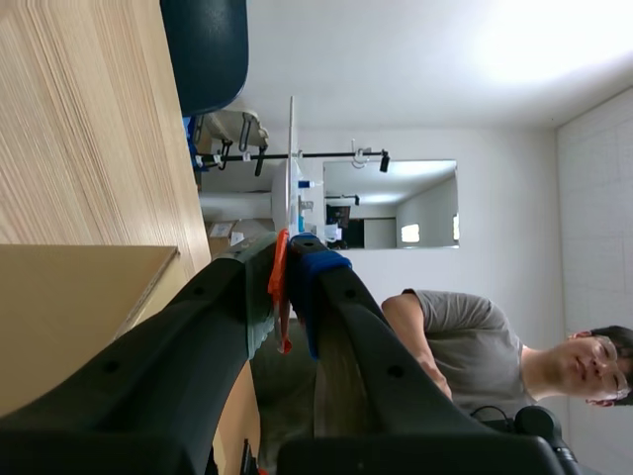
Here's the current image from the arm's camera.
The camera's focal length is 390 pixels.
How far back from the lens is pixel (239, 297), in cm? 9.2
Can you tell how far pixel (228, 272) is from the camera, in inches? 3.6
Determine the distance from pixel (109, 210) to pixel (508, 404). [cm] 110.0
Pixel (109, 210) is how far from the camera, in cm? 30.7
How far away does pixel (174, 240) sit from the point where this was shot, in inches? 17.6
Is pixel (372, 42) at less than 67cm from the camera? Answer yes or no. No.
